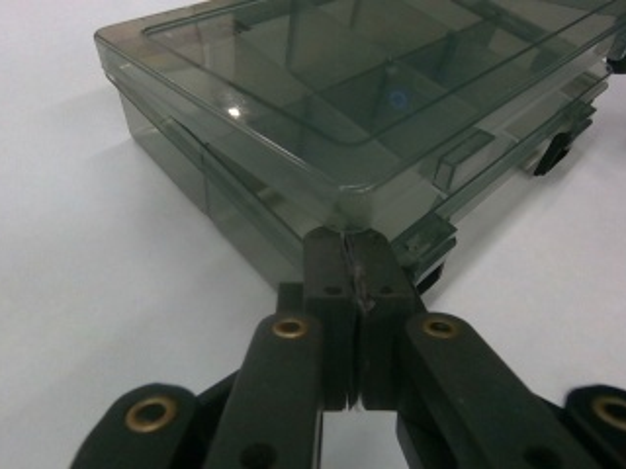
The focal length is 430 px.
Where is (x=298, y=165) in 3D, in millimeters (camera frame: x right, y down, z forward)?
(-3, -15, 94)

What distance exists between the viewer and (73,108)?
196 millimetres

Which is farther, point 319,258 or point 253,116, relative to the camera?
point 253,116

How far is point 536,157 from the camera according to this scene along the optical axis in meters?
0.207

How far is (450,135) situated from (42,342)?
0.139 meters

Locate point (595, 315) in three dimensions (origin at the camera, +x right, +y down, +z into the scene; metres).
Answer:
(0.111, 0.032, 0.169)

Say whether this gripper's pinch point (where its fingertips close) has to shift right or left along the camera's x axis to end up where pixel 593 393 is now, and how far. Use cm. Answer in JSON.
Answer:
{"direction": "right", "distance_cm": 3.3}

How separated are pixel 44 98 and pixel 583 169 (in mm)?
273

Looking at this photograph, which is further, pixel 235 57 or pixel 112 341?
pixel 235 57

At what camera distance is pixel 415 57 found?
0.190 meters

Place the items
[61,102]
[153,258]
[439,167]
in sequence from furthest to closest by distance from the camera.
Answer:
[61,102] → [153,258] → [439,167]

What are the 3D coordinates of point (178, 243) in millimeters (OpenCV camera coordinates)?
(-51, 3, 160)

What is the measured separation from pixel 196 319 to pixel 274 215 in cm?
6.0

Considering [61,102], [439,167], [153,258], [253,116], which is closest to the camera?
[439,167]

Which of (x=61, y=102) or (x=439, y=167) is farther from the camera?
(x=61, y=102)

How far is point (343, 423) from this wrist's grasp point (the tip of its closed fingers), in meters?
0.053

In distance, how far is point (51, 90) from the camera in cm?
20.1

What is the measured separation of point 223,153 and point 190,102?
1.7cm

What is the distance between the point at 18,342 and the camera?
129 mm

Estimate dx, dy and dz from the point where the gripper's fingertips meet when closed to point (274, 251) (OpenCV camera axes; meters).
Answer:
(-0.017, -0.003, 0.007)

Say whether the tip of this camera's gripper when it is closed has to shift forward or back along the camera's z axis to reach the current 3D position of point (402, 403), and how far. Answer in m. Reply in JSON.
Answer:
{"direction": "back", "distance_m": 0.039}

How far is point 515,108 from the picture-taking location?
0.488 ft

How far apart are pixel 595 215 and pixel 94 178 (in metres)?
0.227

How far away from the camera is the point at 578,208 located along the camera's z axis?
0.678 ft

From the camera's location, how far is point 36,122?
187mm

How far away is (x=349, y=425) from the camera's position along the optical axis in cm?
13.0

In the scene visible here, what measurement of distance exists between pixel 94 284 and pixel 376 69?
0.455ft
